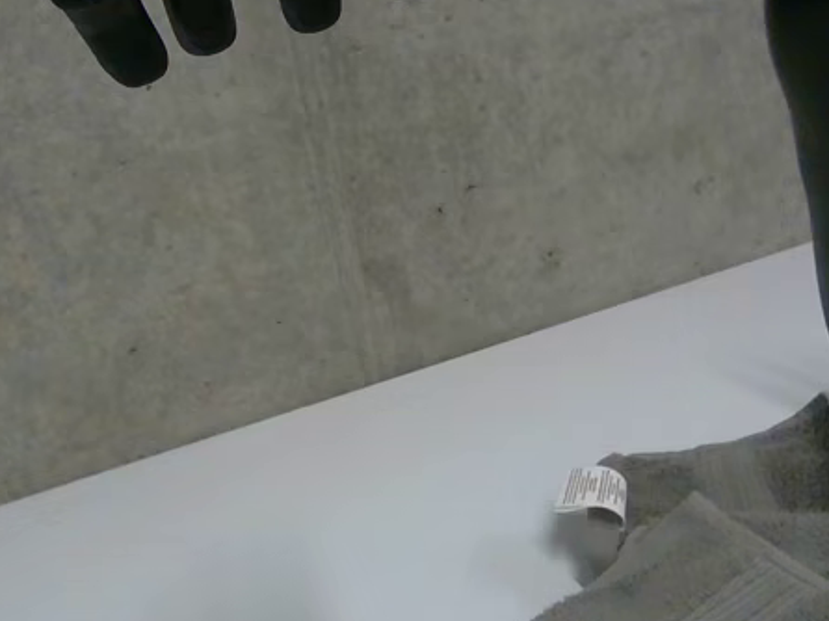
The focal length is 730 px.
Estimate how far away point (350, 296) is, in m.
0.709
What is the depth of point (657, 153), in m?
0.802
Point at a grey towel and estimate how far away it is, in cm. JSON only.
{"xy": [826, 558], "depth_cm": 37.9}
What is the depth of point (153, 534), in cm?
53.5
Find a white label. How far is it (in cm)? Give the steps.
Location: (592, 486)
Edge pixels: (564, 487), (625, 495)
Size in the image = sqrt((625 - 564)**2 + (495 - 487)**2) = 62 px
Actual size ~ 3.6 cm
Distance from the camera = focal length * actual size / size in the image = 730 * 3.6 / 62 = 42.4 cm
